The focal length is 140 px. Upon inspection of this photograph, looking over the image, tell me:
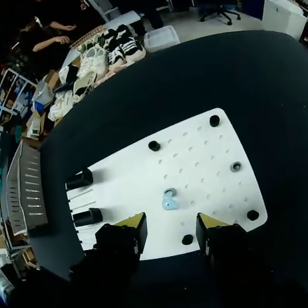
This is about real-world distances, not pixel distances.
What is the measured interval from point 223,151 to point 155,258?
0.171 meters

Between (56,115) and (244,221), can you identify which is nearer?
(244,221)

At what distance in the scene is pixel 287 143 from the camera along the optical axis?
4.89 inches

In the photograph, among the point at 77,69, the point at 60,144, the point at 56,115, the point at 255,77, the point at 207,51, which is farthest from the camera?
the point at 56,115

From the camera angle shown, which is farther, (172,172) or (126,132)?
(126,132)

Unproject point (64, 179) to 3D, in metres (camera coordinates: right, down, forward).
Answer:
(-0.195, 0.052, 0.254)

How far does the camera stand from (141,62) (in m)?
0.248

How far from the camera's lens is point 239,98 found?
6.38 inches

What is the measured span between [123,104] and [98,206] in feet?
0.571

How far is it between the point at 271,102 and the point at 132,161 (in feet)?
0.731

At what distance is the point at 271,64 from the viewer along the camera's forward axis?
150mm

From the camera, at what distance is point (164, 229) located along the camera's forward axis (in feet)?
0.506

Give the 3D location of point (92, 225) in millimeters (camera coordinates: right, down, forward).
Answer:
(-104, 115, 194)

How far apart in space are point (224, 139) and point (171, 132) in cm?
6.7

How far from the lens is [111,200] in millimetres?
189

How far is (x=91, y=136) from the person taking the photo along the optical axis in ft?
0.801

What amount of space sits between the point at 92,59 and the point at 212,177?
34.25 inches

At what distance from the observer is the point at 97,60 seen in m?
0.631

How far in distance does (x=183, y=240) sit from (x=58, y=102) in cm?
97.2

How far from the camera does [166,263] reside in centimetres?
14.9

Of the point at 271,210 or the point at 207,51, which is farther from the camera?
the point at 207,51

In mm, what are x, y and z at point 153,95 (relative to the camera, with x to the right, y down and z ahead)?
(-3, -95, 213)

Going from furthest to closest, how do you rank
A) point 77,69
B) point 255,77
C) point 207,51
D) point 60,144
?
point 77,69 → point 60,144 → point 207,51 → point 255,77
